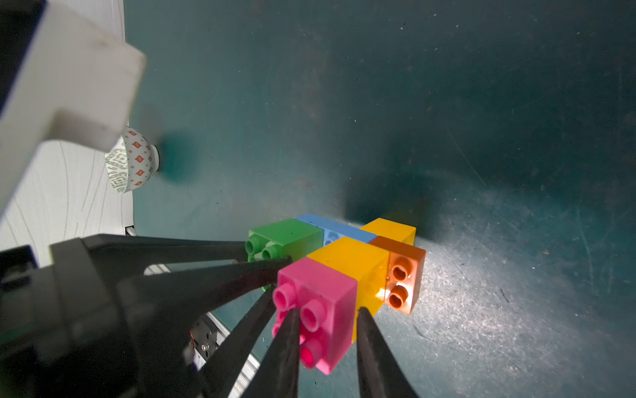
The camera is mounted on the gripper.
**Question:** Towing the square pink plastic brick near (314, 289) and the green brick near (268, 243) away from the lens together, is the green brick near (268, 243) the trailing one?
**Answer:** no

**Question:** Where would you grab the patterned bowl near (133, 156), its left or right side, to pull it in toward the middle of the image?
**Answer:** right

